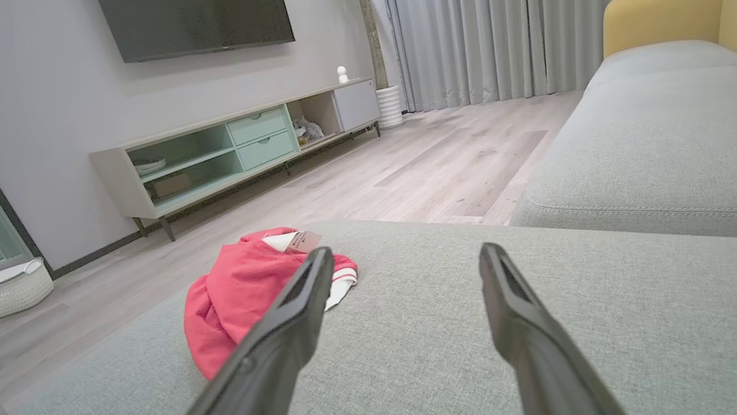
Input: Please report how much more distance separates the camera from the spot at pixel (157,170) than from the spot at pixel (704,130). Answer in meters. Number only.
Output: 1.46
Input: In three-dimensional space, how far apart are the spot at pixel (382,93) and the spot at pixel (80,236)? Answer in meters. Number only.
Output: 2.44
Input: Estimate the distance between the camera and the spot at pixel (382,93). Answer in meters. Number only.
Output: 3.35
Input: What's the distance to the spot at pixel (23,223) from the camera position? Answer in meters. Number only.
Output: 1.73
Input: What is the distance between the camera and the spot at pixel (584,50)? Answer in meters. Number only.
Output: 2.99
